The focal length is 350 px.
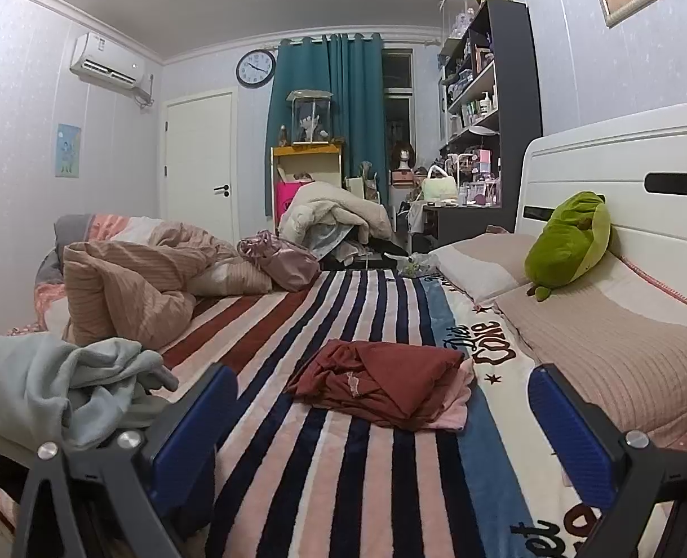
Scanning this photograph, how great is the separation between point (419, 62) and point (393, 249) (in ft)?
6.699

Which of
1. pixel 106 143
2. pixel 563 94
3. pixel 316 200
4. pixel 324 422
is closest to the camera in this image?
pixel 324 422

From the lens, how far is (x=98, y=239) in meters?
1.022

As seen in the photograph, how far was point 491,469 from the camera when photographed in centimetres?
36.9

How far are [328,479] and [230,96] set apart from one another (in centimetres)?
352.7

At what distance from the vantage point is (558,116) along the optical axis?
1.281m

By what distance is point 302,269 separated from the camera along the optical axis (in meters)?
1.298

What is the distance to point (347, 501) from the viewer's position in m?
0.348

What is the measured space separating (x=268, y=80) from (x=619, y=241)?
3.256m

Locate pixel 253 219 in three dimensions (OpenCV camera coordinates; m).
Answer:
(-0.881, -0.572, 3.265)

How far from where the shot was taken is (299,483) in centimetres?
38.0

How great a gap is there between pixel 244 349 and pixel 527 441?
627 millimetres

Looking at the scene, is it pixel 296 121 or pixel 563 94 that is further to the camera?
pixel 296 121

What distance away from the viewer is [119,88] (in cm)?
234.1

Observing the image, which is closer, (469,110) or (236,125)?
(469,110)

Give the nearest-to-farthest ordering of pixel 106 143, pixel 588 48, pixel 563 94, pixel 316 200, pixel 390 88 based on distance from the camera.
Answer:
pixel 588 48
pixel 563 94
pixel 316 200
pixel 106 143
pixel 390 88

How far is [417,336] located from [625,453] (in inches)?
31.32

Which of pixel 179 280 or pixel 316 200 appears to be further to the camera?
pixel 316 200

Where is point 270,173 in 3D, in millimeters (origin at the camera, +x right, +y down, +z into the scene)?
(-696, -980, 3090)

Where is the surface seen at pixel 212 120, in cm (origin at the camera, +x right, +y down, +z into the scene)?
(-137.1, -157.6, 306.5)

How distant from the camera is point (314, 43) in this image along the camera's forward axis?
2770 mm

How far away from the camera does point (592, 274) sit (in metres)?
0.763

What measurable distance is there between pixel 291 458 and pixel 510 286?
0.819 meters
